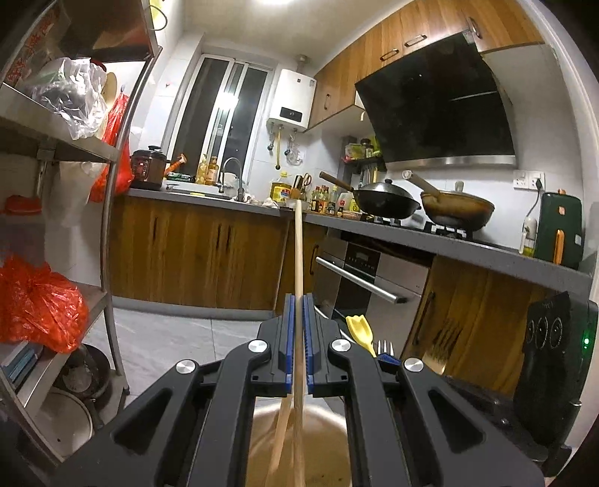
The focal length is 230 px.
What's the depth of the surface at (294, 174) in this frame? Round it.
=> Around 75 in.
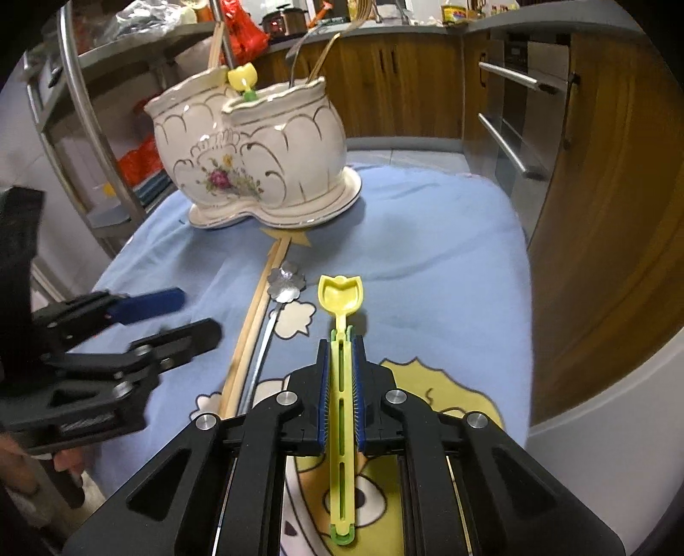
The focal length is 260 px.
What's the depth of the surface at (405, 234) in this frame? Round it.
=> Around 8 in.
